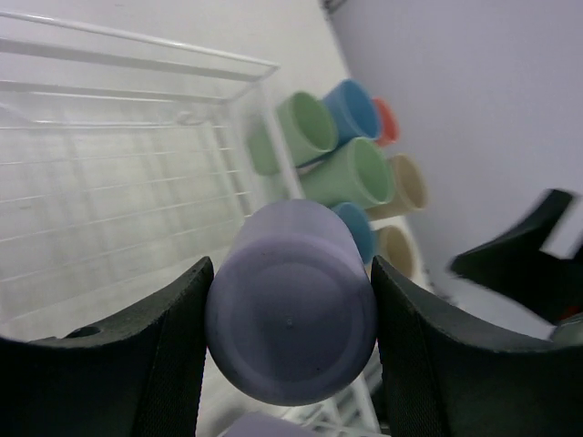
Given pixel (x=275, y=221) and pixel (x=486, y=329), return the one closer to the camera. pixel (x=486, y=329)
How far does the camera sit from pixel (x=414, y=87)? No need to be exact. 75 cm
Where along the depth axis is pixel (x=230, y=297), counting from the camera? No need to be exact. 12 cm
